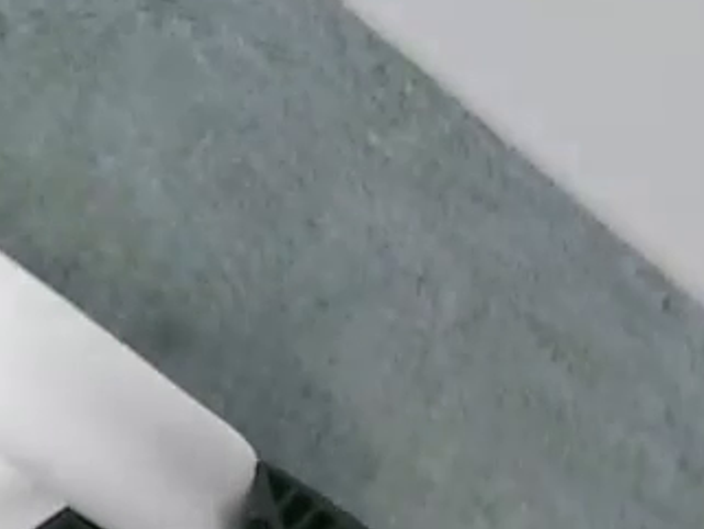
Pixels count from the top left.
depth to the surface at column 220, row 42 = 322 mm
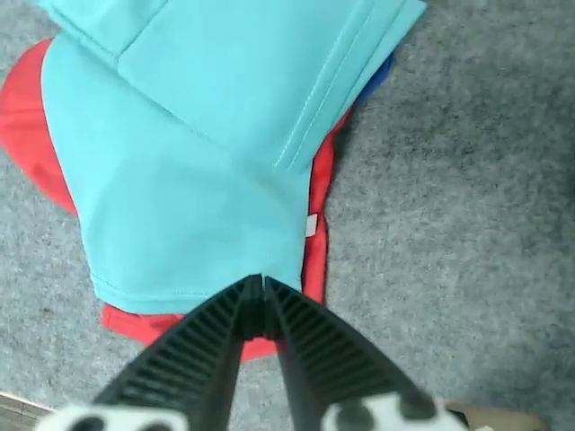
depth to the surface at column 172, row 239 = 220 mm
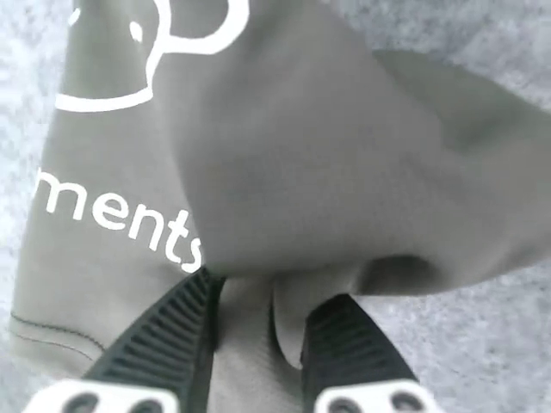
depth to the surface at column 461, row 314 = 177 mm
